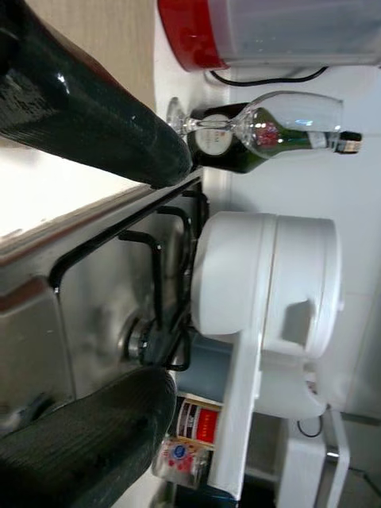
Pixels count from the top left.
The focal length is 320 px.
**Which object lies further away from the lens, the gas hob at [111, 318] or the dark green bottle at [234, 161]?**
the dark green bottle

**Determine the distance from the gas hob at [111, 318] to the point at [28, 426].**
around 21.4 centimeters

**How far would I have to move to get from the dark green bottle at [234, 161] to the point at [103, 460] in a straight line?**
around 45.9 centimeters

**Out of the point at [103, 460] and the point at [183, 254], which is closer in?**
the point at [103, 460]

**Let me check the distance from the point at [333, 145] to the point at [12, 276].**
around 37.9 centimeters

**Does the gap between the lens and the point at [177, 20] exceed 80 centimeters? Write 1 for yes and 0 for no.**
0

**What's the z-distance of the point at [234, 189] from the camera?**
around 60.5 centimeters

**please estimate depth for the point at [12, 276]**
around 16.7 centimeters

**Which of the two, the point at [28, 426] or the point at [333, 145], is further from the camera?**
the point at [333, 145]

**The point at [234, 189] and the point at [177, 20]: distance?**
around 30.9 centimeters

